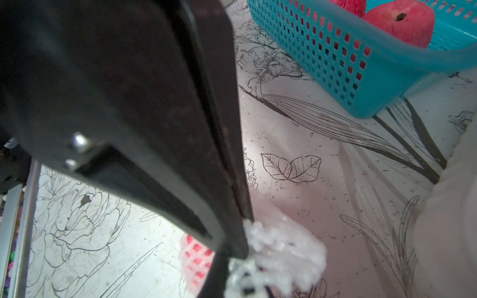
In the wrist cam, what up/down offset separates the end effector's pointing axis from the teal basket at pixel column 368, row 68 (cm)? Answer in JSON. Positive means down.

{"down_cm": -7.9}

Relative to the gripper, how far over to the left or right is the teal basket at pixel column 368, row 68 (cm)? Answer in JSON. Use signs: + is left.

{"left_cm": -11.0}

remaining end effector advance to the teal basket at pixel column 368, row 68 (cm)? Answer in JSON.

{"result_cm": 8.9}

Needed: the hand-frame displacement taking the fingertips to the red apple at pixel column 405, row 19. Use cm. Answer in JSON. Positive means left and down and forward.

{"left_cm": -16.1, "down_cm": -11.8, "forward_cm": 13.2}

